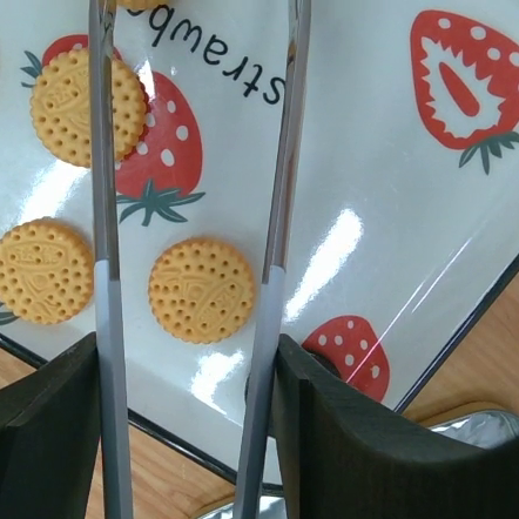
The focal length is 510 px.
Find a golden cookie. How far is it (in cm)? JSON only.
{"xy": [201, 282], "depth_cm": 22.5}
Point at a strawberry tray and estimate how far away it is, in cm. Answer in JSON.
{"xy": [482, 100], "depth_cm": 20.7}
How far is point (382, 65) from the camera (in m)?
0.206
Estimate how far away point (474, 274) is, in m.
0.219
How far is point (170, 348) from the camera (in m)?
0.244
